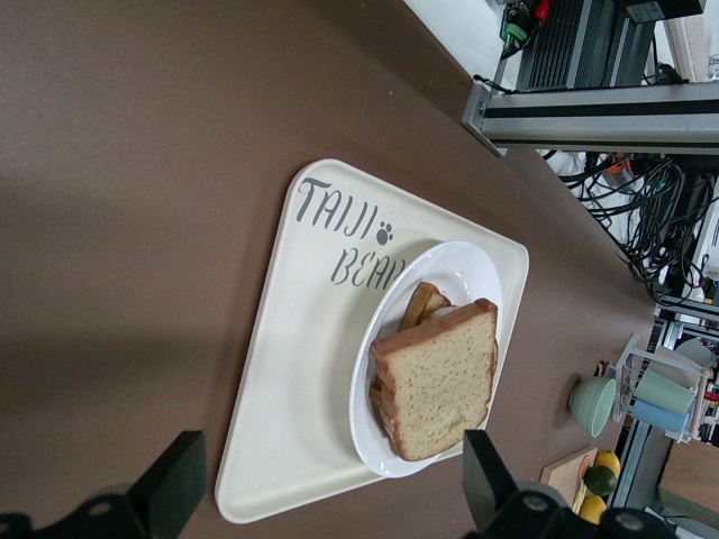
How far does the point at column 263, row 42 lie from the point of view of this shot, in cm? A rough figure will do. 26 cm
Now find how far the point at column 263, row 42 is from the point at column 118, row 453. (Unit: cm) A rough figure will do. 25 cm
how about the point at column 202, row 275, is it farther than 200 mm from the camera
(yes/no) yes
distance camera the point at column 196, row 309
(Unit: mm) 261 mm
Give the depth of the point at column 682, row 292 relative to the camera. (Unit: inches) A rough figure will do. 52 in
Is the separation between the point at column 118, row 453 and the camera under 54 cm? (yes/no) yes
